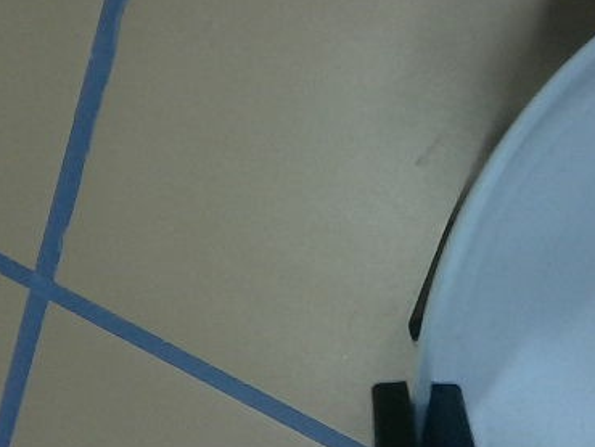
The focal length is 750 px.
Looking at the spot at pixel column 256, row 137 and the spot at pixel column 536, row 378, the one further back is the spot at pixel column 256, row 137.
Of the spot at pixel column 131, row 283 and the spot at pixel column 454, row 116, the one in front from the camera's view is the spot at pixel column 454, row 116.
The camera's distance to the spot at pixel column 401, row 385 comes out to 16 cm.
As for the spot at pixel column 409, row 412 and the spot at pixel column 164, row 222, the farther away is the spot at pixel column 164, row 222.
